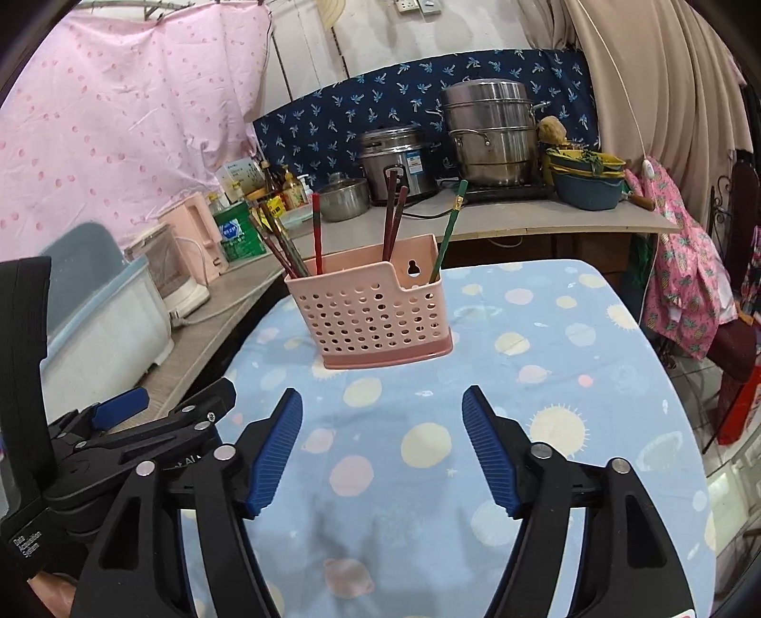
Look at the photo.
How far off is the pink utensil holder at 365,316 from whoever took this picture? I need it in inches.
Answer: 13.9
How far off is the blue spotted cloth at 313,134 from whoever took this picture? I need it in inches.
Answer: 41.3
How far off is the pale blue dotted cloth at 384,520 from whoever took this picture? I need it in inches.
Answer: 8.8
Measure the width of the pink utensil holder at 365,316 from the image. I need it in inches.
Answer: 7.0
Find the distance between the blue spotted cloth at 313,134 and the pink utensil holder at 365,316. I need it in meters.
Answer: 1.083
